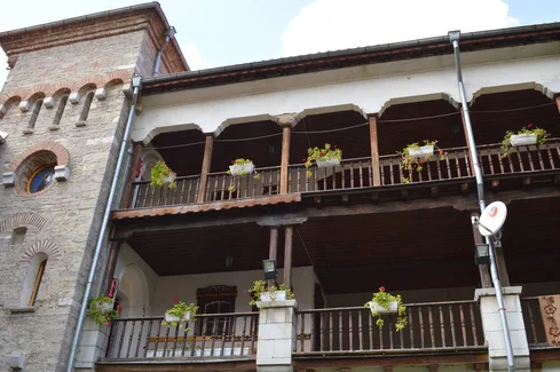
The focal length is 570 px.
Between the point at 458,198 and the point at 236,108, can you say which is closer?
the point at 458,198

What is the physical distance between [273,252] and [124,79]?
585cm

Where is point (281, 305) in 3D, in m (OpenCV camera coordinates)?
(0.02, 2.06, 9.91)

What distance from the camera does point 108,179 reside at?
1228 centimetres

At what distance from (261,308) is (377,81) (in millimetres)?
5608

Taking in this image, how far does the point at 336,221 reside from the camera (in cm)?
1130

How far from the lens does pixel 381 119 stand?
13161 millimetres

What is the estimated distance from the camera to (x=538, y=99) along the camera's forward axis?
1239cm

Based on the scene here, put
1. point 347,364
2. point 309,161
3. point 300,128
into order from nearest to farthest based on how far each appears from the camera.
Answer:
point 347,364 → point 309,161 → point 300,128

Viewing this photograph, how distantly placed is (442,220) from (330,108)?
3.42m

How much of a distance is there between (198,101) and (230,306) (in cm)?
483

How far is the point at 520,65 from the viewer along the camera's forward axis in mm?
11852

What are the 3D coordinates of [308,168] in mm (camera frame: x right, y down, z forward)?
(595, -355, 11897)

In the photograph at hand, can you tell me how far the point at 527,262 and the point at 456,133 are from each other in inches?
131

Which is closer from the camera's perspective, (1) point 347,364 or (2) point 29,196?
(1) point 347,364

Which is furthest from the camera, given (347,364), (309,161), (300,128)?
(300,128)

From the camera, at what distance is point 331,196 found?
1092cm

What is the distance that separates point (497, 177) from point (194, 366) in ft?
20.7

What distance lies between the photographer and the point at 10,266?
11.4 m

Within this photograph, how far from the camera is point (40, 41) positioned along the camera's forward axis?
15.1 metres

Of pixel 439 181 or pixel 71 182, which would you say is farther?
pixel 71 182

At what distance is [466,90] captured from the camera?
463 inches

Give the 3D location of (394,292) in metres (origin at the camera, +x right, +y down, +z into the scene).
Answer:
(2.75, 2.56, 13.68)
